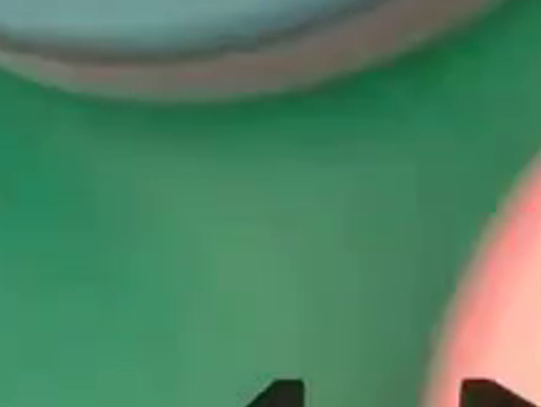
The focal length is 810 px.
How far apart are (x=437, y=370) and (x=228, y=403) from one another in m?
0.050

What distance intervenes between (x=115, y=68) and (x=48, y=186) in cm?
3.8

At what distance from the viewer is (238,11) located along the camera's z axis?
0.197 metres

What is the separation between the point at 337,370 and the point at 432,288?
0.096 ft

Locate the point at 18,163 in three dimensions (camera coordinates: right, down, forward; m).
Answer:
(-0.067, -0.010, 0.221)

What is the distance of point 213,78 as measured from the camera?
0.202 m

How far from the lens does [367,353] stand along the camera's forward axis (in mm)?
185

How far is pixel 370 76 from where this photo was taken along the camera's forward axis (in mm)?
203

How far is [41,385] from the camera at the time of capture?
203 millimetres

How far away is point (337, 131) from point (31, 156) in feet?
0.272

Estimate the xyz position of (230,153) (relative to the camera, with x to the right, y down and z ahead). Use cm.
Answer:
(-1.0, -1.2, 20.6)

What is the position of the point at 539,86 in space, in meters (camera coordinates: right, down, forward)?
(0.064, -0.028, 0.191)

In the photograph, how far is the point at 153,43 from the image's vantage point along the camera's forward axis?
198 mm

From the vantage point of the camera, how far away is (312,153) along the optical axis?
20.1 cm

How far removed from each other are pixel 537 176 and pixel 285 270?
63mm

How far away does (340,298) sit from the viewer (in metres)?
0.190

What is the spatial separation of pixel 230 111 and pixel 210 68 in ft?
0.045

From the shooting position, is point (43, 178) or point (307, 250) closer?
point (307, 250)

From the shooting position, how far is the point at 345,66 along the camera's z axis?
201 mm

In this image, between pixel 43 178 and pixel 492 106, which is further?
pixel 43 178
